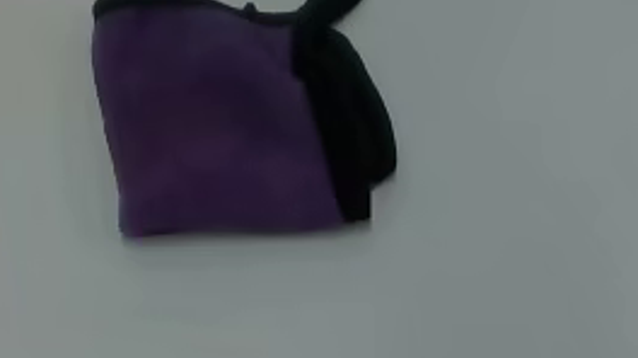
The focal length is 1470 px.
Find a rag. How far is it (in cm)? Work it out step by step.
Pixel: (216, 131)
Edges: (103, 122), (377, 94)
Size in the image = √((377 − 103)² + (122 − 94)²) = 275 px
Physical size ≈ 10.8 cm
Depth = focal length × physical size ÷ size in the image = 1470 × 10.8 ÷ 275 = 57.7 cm
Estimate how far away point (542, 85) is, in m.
0.595
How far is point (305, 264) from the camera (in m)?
0.552
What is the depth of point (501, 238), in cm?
55.8
